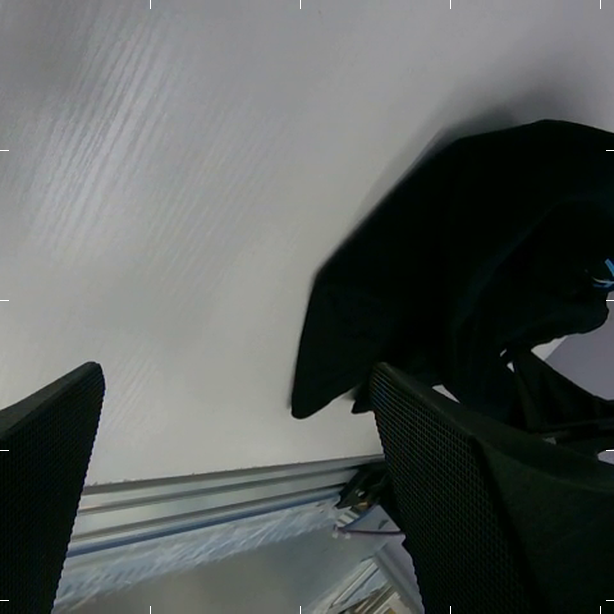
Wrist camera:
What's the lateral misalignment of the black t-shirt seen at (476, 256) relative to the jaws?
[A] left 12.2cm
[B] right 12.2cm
B
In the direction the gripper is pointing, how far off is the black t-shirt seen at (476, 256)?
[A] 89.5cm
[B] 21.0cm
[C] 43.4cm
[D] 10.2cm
D
